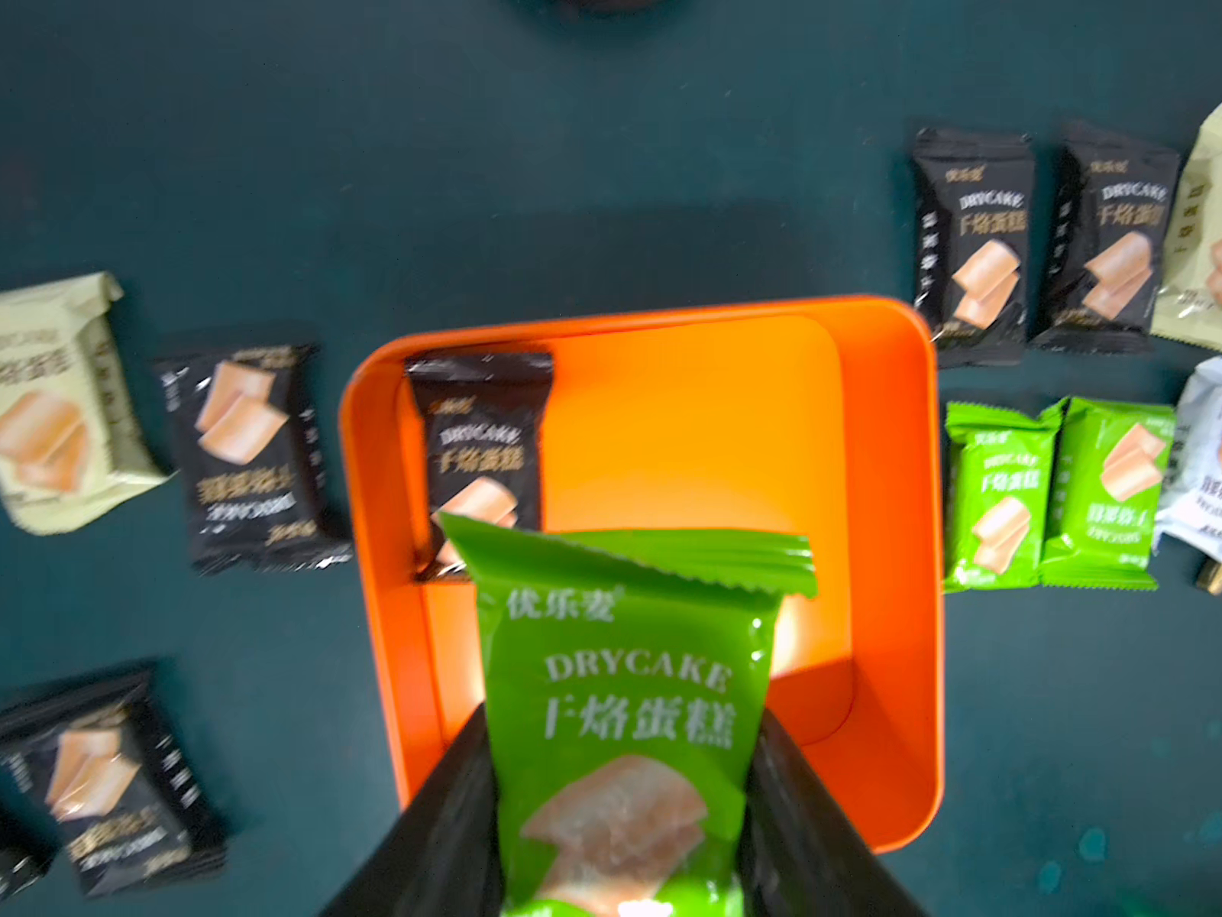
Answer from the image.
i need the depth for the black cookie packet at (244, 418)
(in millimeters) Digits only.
177
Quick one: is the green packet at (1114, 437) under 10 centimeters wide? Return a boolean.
True
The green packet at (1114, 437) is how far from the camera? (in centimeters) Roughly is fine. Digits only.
22
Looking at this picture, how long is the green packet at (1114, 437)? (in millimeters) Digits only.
77
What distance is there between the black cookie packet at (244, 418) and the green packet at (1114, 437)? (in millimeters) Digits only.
345
